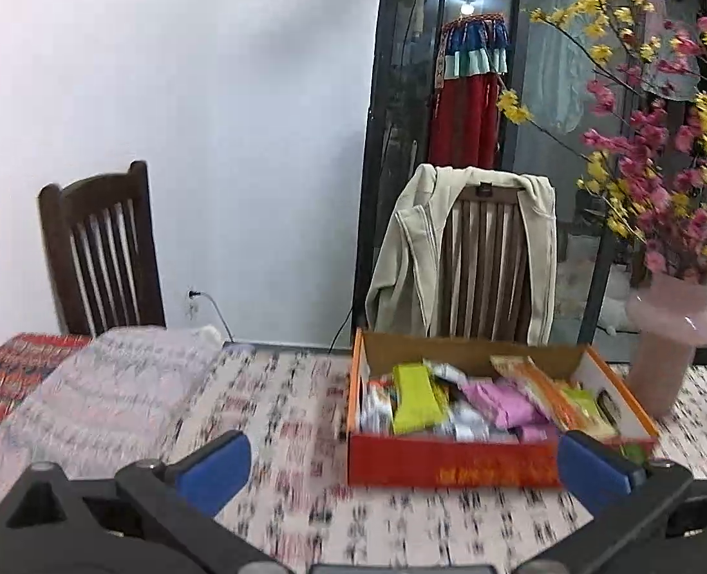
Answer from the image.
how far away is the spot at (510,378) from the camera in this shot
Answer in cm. 53.8
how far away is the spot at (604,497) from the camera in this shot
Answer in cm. 9.2
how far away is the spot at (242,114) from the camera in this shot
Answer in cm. 169.2
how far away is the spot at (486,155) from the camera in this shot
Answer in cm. 138.9
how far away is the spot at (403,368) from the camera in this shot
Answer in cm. 56.3
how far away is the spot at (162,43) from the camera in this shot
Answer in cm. 110.6
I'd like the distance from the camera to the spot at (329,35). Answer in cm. 166.2
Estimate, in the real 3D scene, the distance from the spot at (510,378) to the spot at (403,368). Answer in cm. 12.9
